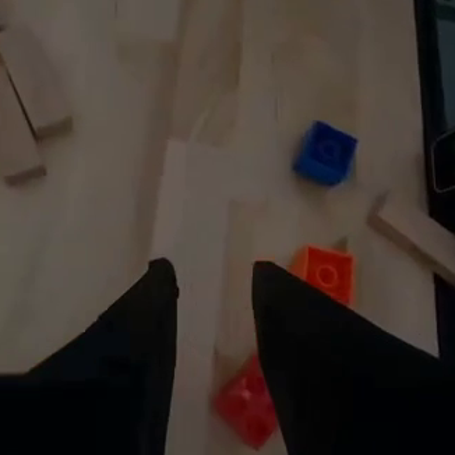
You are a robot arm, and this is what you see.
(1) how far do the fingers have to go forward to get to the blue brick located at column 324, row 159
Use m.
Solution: 0.195
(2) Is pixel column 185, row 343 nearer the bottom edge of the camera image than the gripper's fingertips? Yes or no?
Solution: Yes
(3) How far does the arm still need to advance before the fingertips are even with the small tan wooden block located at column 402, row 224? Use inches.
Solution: 7.3
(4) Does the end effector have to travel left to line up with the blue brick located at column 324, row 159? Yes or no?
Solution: No
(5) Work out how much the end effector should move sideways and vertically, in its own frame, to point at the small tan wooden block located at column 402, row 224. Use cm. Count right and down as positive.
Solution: (14.1, 5.8)
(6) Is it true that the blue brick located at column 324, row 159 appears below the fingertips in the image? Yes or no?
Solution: No
